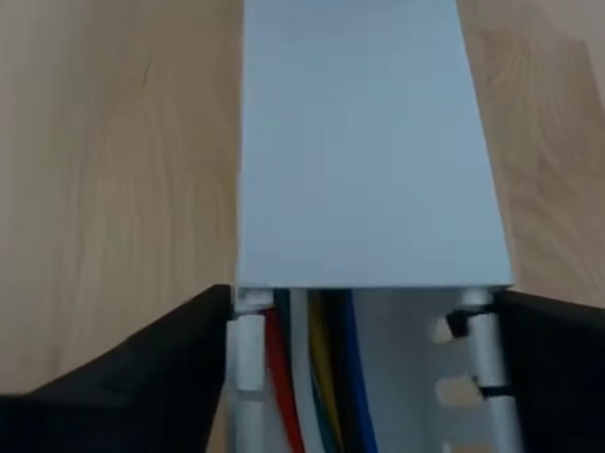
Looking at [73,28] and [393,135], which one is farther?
[73,28]

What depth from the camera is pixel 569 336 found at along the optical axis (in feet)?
0.230

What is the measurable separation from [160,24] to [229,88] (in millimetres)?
36

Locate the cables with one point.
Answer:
(323, 373)

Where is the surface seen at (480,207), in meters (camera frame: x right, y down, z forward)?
(0.037, -0.004, 0.093)

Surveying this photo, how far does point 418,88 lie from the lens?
10.3 centimetres

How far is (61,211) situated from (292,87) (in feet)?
0.255

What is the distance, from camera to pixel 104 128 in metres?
0.139

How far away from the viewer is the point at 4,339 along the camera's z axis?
4.54 inches

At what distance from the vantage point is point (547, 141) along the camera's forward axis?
15.2 centimetres

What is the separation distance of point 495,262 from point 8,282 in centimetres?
12.2

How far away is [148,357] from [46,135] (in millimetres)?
102

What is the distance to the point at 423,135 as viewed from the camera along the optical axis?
0.323 feet

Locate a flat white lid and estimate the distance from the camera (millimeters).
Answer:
[364,125], 98 millimeters

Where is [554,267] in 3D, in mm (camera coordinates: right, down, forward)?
(78, 13, 136)

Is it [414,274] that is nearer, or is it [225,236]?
[414,274]

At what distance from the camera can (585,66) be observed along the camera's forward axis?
0.165 meters

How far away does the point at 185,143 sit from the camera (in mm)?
140
